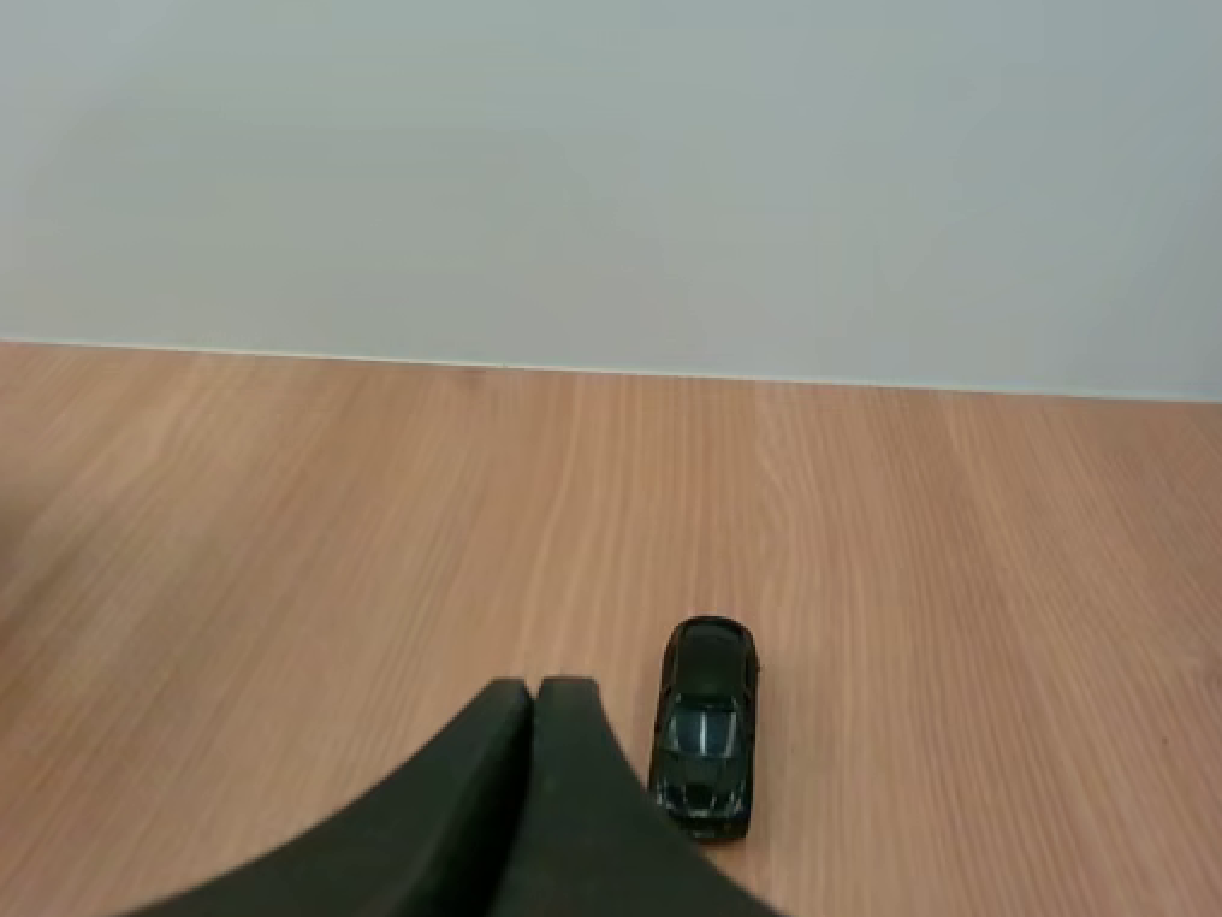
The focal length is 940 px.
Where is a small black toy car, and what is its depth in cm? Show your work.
Position in the image: (706, 711)
Edge pixels: (655, 725), (753, 730)
Span in the image = √((753 − 655)² + (730 − 725)²) = 98 px
Physical span ≈ 2.6 cm
Depth = focal length × physical span ÷ span in the image = 940 × 2.6 ÷ 98 = 24.9 cm
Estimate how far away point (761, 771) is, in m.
0.258
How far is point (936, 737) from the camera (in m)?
0.267
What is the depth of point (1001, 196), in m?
0.370
